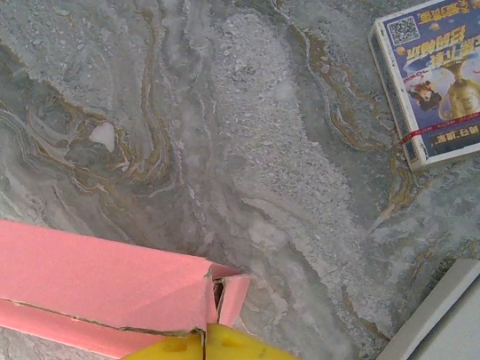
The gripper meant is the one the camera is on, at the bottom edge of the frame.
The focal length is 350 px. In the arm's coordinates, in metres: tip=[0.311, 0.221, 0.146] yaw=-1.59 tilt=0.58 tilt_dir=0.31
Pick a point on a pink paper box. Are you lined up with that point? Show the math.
Pink paper box: pixel (98, 295)
Where the gripper would land: (242, 293)
Error right in the image ≈ -0.025 m
Error up in the image ≈ 0.014 m
Image right, in the arm's axes = (cos(yaw), sin(yaw)) = (cos(-1.59), sin(-1.59)) = (-0.019, -1.000)
Image up, in the arm's axes = (-sin(yaw), cos(yaw)) = (1.000, -0.019)
Move = error right * image right + error up * image up = -0.025 * (-0.019, -1.000) + 0.014 * (1.000, -0.019) = (0.014, 0.025) m
New position = tip + move = (0.311, 0.221) + (0.014, 0.025) = (0.325, 0.246) m
Distance to move = sqrt(0.014^2 + 0.025^2) = 0.029 m
Lined up (within 0.02 m)? 0.029 >= 0.02, so no
